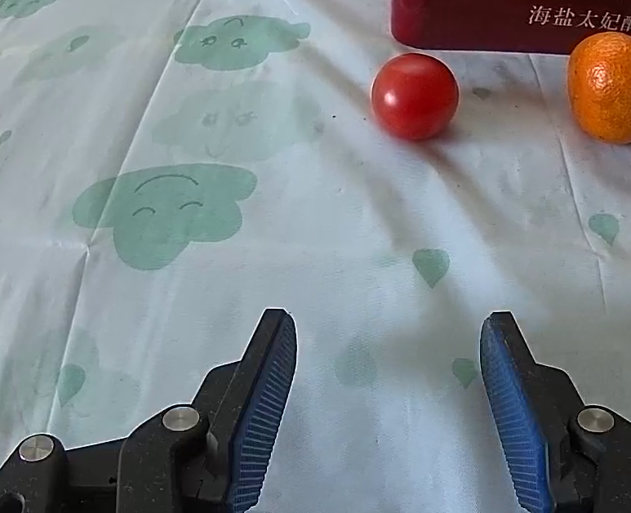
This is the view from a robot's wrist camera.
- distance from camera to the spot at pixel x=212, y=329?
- Roughly 14.7 centimeters.
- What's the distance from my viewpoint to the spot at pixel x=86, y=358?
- Roughly 14.5 centimeters.
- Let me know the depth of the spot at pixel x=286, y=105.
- Roughly 19.2 centimeters.
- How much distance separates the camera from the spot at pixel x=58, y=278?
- Roughly 16.1 centimeters.
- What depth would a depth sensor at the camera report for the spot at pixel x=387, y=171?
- Roughly 16.9 centimeters.
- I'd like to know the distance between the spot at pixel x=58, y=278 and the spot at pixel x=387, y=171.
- Roughly 12.2 centimeters.
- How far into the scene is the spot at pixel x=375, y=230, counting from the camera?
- Roughly 15.7 centimeters.
